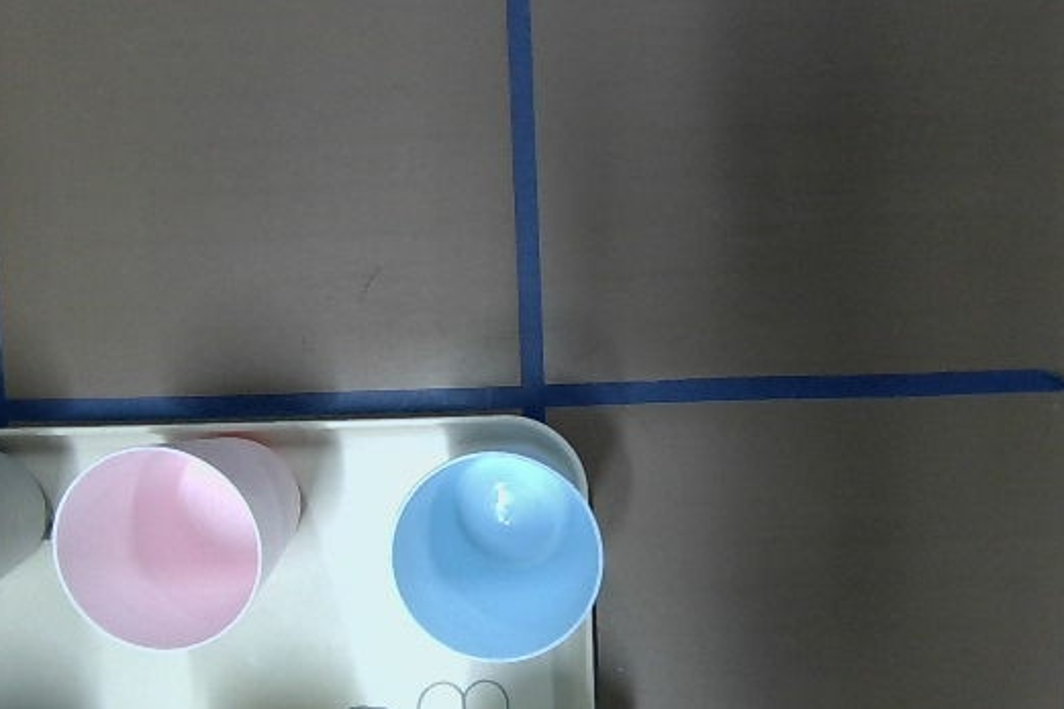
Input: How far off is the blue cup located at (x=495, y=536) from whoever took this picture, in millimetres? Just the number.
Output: 412
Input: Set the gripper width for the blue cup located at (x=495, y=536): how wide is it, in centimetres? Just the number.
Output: 8
